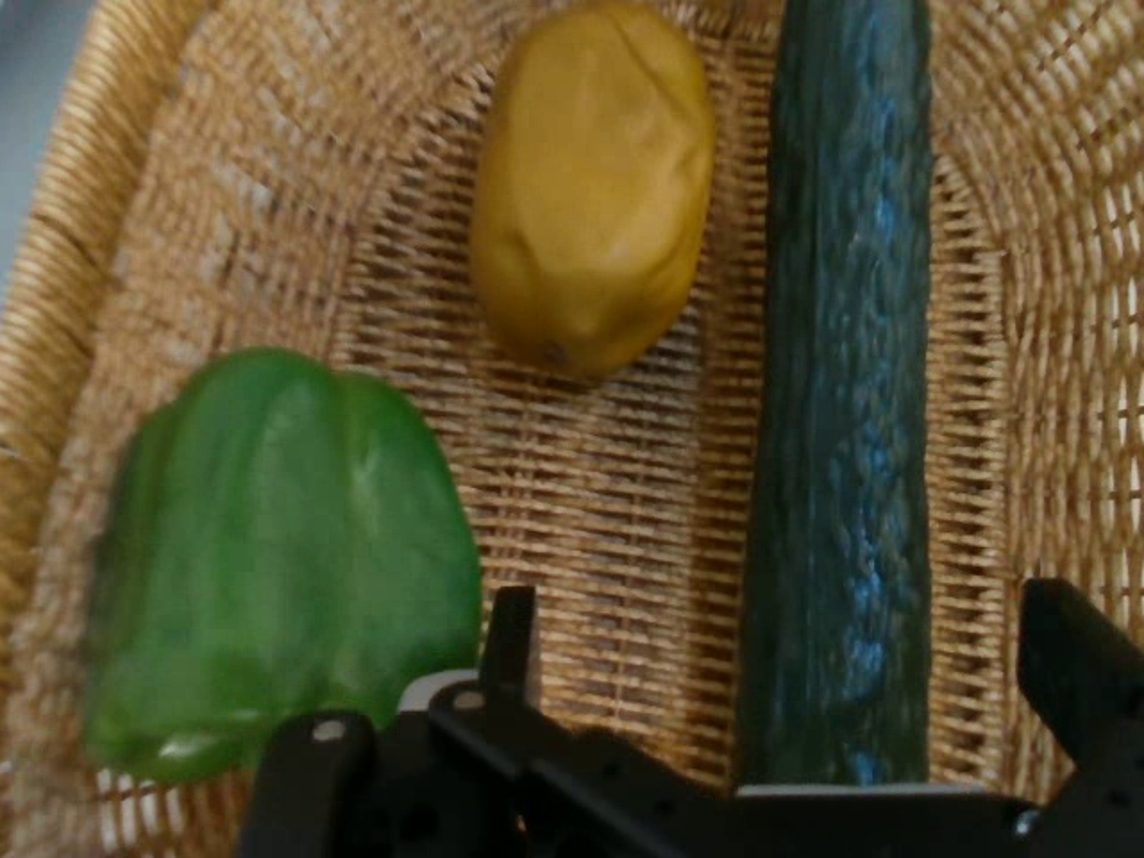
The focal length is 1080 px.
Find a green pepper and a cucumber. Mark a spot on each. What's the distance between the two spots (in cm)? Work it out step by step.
Green pepper: at (286, 553), depth ≈ 19.0 cm
Cucumber: at (846, 394), depth ≈ 22.7 cm
Offset in the image plane ≈ 11.1 cm
Depth offset = 22.7 - 19.0 = 3.7 cm
Distance = √(offset in the image plane² + depth offset²) = √(11.1² + 3.7²) = 11.7 cm
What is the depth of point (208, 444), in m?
0.197
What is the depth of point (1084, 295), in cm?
27.5
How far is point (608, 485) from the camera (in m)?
0.268
